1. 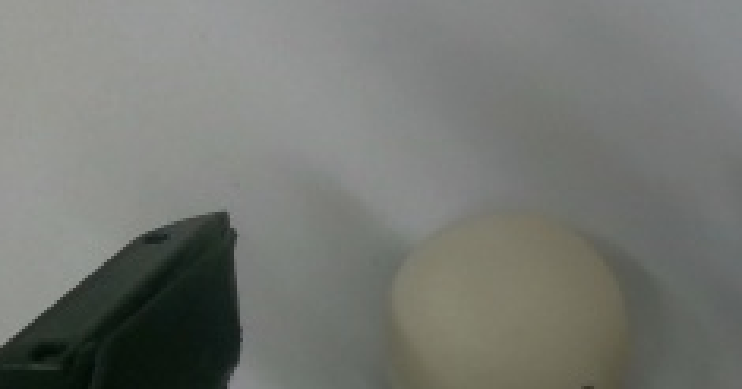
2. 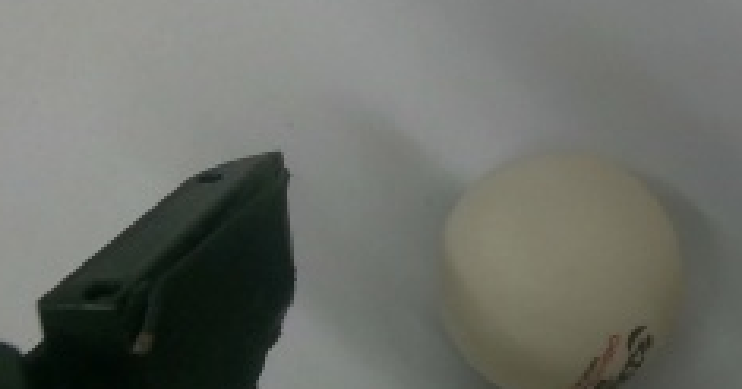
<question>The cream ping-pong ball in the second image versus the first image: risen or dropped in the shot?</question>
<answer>Risen</answer>
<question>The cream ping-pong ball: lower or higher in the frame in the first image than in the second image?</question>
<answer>Lower</answer>
